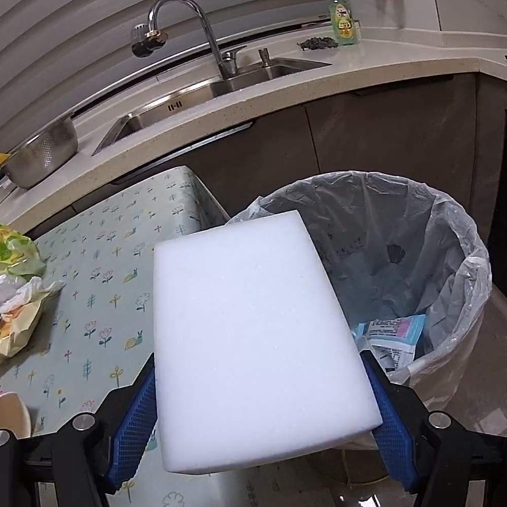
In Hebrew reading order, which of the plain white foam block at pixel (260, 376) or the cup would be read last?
the cup
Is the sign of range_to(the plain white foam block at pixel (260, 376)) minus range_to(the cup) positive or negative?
negative
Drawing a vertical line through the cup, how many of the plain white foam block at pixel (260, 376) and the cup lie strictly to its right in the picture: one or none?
one
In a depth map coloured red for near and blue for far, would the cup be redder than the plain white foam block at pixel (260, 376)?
no
